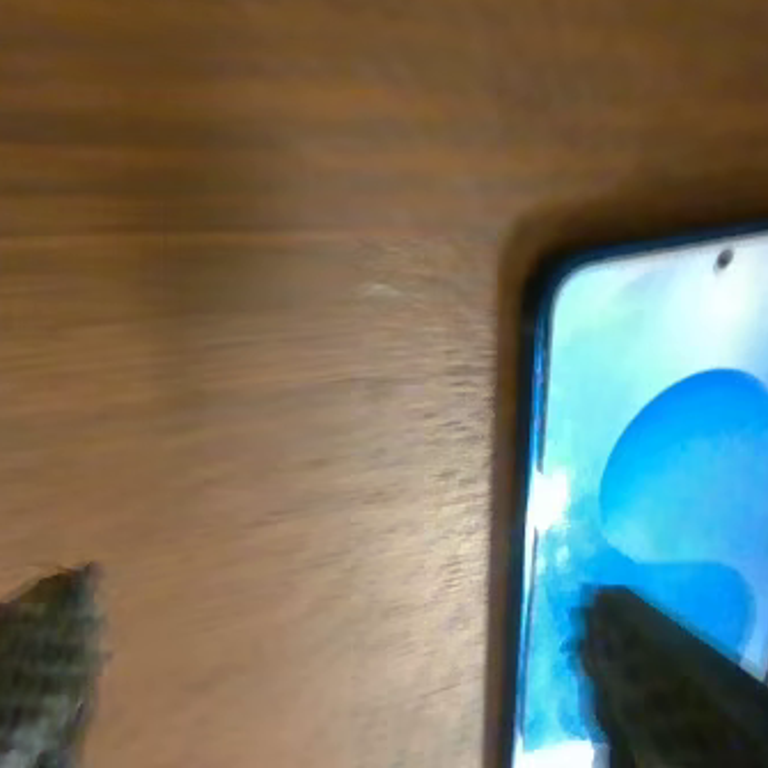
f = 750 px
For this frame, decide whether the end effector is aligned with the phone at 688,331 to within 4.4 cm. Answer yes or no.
no
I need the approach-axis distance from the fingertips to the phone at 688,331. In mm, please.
57 mm
